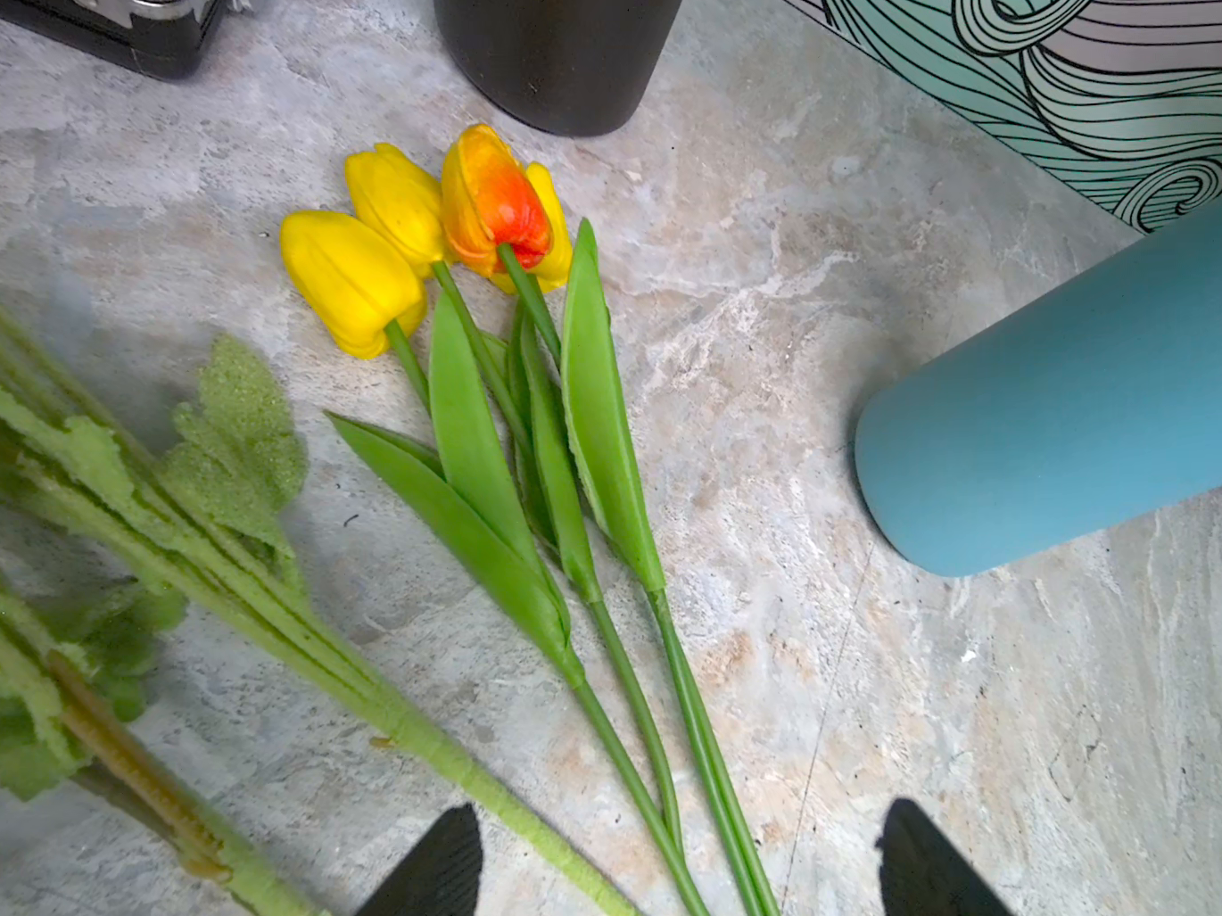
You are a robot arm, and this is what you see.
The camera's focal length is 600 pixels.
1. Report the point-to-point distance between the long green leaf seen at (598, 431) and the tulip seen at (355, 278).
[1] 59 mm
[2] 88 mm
2
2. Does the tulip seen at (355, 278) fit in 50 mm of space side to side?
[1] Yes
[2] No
1
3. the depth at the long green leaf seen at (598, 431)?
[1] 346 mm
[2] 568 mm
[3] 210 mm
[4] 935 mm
3
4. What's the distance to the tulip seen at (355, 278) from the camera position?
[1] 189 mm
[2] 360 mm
1
